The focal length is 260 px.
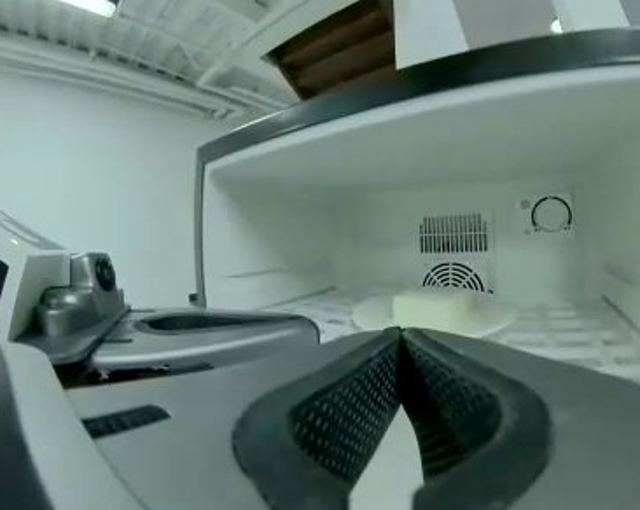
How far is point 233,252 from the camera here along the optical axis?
18.10 inches

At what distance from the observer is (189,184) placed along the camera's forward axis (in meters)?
4.531

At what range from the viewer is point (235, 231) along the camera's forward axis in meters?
0.460

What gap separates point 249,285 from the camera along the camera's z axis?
1.558 ft

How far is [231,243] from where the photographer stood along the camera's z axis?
45.8 centimetres

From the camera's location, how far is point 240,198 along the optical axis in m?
0.463

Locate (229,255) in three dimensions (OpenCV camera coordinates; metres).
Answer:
(-0.150, 0.004, 0.457)

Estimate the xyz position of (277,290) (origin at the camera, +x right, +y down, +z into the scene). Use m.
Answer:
(-0.078, 0.065, 0.501)

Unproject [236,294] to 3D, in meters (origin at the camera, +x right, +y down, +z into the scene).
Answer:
(-0.140, 0.067, 0.463)

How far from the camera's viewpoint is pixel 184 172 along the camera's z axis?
4.436 meters

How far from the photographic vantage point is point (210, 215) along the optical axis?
1.434ft

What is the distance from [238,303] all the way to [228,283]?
0.037 metres

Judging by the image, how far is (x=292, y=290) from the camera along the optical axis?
52.0 cm
